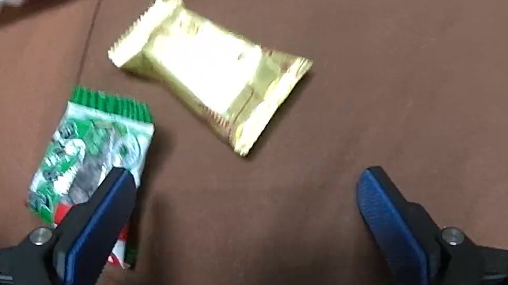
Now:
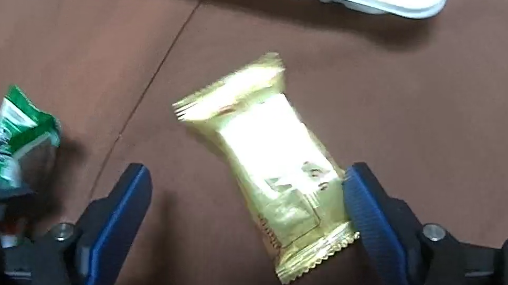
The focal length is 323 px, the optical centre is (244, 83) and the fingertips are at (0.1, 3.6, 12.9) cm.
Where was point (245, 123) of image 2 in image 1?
[170, 44]
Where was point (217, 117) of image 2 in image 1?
[144, 47]
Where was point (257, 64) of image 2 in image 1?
out of view
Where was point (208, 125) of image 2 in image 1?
[139, 57]
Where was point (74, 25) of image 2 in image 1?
[6, 55]
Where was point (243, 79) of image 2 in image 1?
[154, 12]
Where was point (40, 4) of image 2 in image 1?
out of view
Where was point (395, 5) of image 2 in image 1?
out of view
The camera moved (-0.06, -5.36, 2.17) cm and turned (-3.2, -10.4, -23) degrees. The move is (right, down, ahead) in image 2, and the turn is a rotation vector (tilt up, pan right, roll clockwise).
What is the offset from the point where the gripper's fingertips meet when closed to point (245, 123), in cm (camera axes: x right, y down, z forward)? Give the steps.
Same point in image 1: (170, 44)
Lens distortion: small
Without the rotation = (170, 44) rotated by (3.2, 10.4, 23) degrees = (252, 13)
Disparity in y = 13 − 123 = -110 px
Pixels from centre = 13 − 83 = -70 px
Depth = (focal length × move down − pixels from centre × move ahead) ÷ disparity = (323 × (-5.36) − (-70) × 2.17) ÷ (-110) = (-1731.28 − (-151.9)) ÷ (-110) = -1579.38 ÷ (-110) = 14.4 cm
Right of the camera = (x − centre x) × depth ÷ focal length = (245 − 244) × 14.4 ÷ 323 = 0.0 cm
Down from the camera = (y − centre y) × depth ÷ focal length = (123 − 83) × 14.4 ÷ 323 = 1.8 cm
From the fingertips = (right, down, depth) − fingertips = (0.0, 1.8, 14.4) − (0.1, 3.6, 12.9) = (-0.1, -1.8, 1.5) cm
Between the fingers? no
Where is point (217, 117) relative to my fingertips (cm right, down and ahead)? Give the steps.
Same point in image 1: (144, 47)
Lens distortion: small
Without the rotation = (144, 47) rotated by (3.2, 10.4, 23) degrees = (228, 6)
Disparity in y = 6 − 117 = -111 px
Pixels from centre = 6 − 83 = -77 px
Depth = (focal length × move down − pixels from centre × move ahead) ÷ disparity = (323 × (-5.36) − (-77) × 2.17) ÷ (-111) = (-1731.28 − (-167.09)) ÷ (-111) = -1564.19 ÷ (-111) = 14.1 cm
Right of the camera = (x − centre x) × depth ÷ focal length = (217 − 244) × 14.1 ÷ 323 = -1.2 cm
Down from the camera = (y − centre y) × depth ÷ focal length = (117 − 83) × 14.1 ÷ 323 = 1.5 cm
From the fingertips = (right, down, depth) − fingertips = (-1.2, 1.5, 14.1) − (0.1, 3.6, 12.9) = (-1.3, -2.1, 1.2) cm
Between the fingers? no
